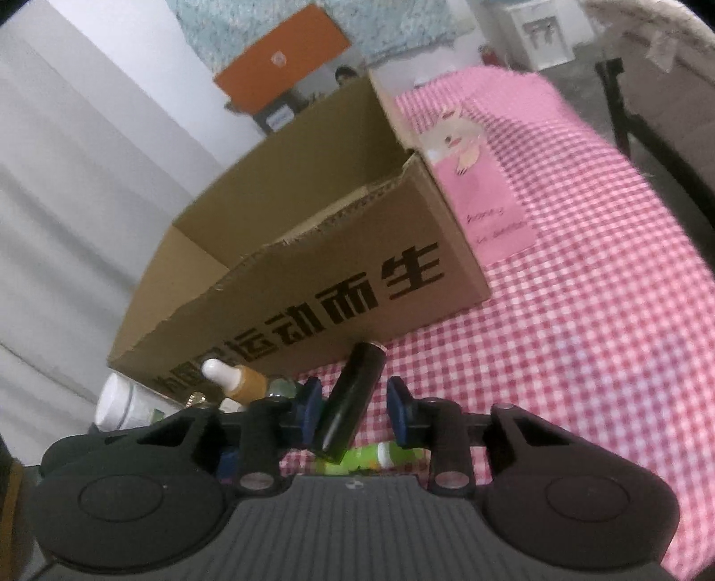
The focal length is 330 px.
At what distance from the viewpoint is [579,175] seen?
7.68 inches

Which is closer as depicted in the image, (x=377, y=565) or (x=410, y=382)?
(x=377, y=565)

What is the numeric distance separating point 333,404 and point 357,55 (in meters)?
1.088

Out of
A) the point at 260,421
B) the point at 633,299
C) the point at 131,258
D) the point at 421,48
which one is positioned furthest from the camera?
the point at 421,48

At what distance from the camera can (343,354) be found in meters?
0.231

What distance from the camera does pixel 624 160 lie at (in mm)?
176

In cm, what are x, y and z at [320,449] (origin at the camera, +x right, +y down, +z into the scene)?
(-1.7, 7.5, 16.5)

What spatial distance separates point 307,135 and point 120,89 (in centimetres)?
132.9

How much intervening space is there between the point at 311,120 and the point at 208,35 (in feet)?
5.435

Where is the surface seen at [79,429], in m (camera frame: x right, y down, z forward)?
(-0.892, 0.401, 0.761)

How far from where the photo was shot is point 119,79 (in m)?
0.880

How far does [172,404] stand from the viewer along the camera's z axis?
0.884 feet

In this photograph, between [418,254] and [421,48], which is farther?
[421,48]

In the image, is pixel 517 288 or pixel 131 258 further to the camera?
pixel 131 258

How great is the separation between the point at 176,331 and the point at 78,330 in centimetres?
105.4

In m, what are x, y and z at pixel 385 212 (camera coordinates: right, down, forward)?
(0.014, -0.040, 0.140)

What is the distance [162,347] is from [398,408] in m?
0.190

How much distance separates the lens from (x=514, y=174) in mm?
233

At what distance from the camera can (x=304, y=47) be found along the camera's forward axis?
810 mm

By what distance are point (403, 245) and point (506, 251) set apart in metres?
0.092

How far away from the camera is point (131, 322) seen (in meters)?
0.280

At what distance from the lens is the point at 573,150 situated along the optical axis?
0.204m

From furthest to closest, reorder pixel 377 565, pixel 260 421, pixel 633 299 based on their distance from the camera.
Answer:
pixel 633 299
pixel 260 421
pixel 377 565
